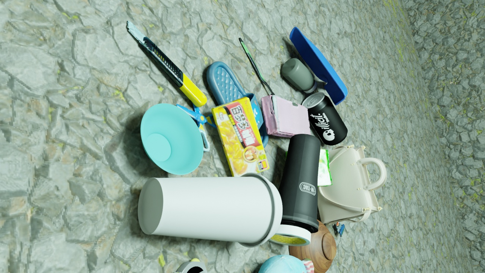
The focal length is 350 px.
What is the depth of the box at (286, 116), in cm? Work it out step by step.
Opposite edges: (263, 116), (308, 116)
Physical size ≈ 11.0 cm
Apparent size = 308 - 263 = 45 px
Depth = focal length * physical size / apparent size = 350 * 11.0 / 45 = 85.6 cm
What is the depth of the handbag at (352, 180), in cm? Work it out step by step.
Opposite edges: (352, 145), (352, 221)
Physical size ≈ 19.1 cm
Apparent size = 221 - 145 = 76 px
Depth = focal length * physical size / apparent size = 350 * 19.1 / 76 = 88.0 cm
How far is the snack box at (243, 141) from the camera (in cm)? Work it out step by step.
Opposite edges: (230, 102), (252, 173)
Physical size ≈ 14.7 cm
Apparent size = sqrt((252 - 230)^2 + (173 - 102)^2) = 74 px
Depth = focal length * physical size / apparent size = 350 * 14.7 / 74 = 69.5 cm
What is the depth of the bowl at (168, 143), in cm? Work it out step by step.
Opposite edges: (172, 104), (172, 174)
Physical size ≈ 11.4 cm
Apparent size = 174 - 104 = 70 px
Depth = focal length * physical size / apparent size = 350 * 11.4 / 70 = 57.0 cm
